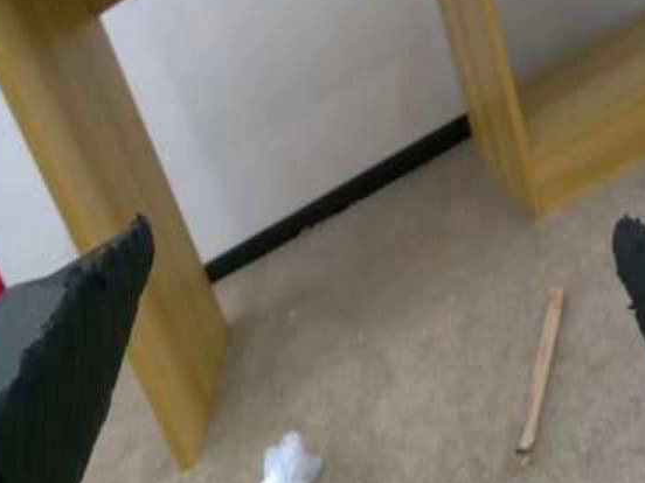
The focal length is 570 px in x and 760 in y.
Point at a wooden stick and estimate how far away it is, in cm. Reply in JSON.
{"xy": [547, 344], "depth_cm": 74.0}
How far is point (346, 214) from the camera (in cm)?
147.8
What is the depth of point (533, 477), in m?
0.615
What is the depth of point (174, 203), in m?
1.210
